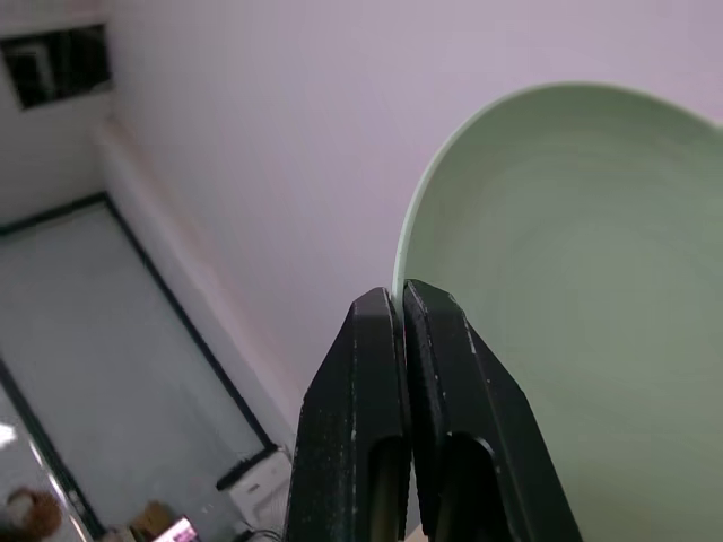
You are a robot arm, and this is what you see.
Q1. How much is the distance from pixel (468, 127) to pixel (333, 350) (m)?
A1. 0.074

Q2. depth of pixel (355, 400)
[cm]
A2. 6.3

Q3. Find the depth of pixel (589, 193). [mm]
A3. 143

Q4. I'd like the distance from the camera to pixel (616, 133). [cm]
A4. 14.2

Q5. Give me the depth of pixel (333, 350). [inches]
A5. 2.9

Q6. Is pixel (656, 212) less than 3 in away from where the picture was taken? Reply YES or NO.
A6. NO

